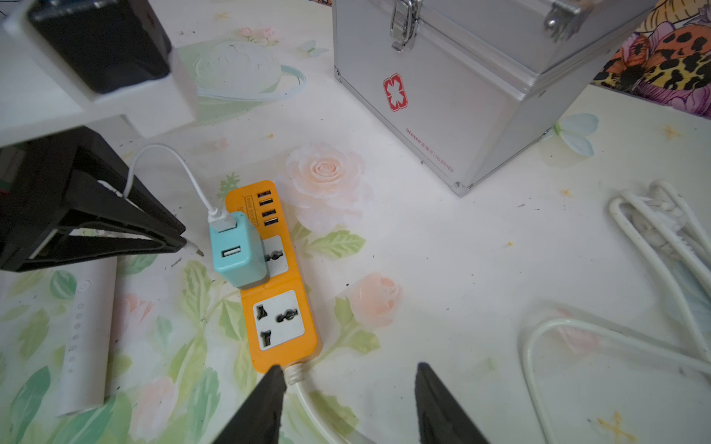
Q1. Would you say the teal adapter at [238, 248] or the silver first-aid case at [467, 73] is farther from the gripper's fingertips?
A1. The silver first-aid case.

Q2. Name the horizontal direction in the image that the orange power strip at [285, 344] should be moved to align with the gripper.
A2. Right.

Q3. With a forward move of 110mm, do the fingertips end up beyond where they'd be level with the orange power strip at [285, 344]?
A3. Yes.

